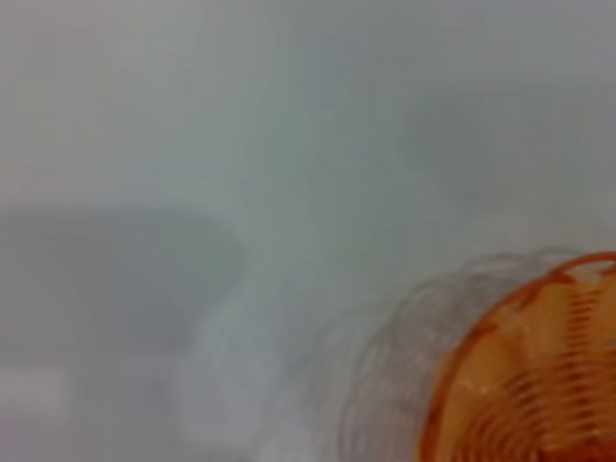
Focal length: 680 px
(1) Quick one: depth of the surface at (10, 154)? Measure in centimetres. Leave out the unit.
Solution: 23.5
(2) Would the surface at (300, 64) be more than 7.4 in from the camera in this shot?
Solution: yes
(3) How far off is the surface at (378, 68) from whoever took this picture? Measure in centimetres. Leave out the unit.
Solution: 28.8
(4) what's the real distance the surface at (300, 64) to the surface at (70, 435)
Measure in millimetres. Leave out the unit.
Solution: 164
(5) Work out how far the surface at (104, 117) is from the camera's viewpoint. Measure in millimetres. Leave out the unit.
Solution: 248
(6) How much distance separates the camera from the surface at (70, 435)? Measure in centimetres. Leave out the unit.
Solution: 21.3
